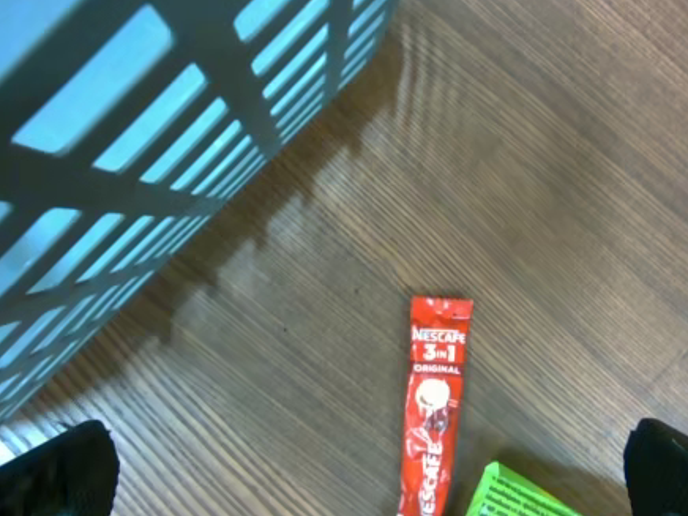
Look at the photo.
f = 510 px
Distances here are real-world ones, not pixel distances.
Distance between the point at (515, 59) and the point at (198, 273) please
Roughly is fine. Use a full sentence. The distance from the point at (515, 59) to the point at (198, 273) is 9 inches.
How far are the point at (655, 199) and the point at (516, 76) from each other? Roughly is fine. Use a full sentence. Going straight from the point at (655, 199) to the point at (516, 76) covers 4 inches.
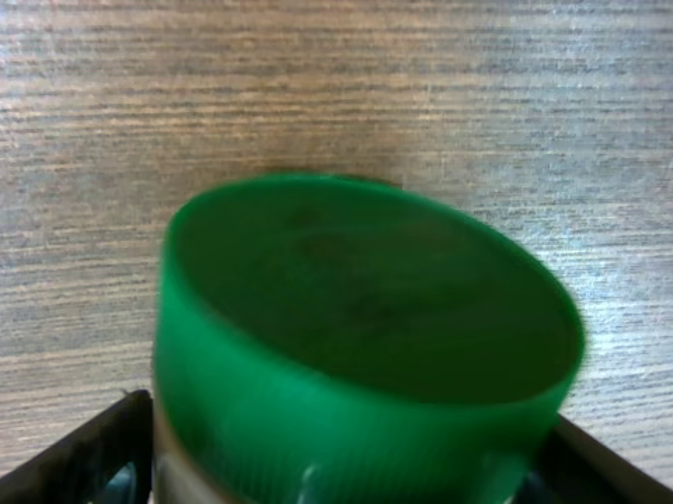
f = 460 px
Distance between the point at (425, 42) and the point at (449, 144) please
Roughly is fine. Use a full sentence. The distance from the point at (425, 42) to the point at (449, 144) is 1 inch.
How far are the point at (152, 76) and the point at (527, 195) from each other? Roughly is fine. Use a full sentence. Going straight from the point at (152, 76) to the point at (527, 195) covers 4 inches.
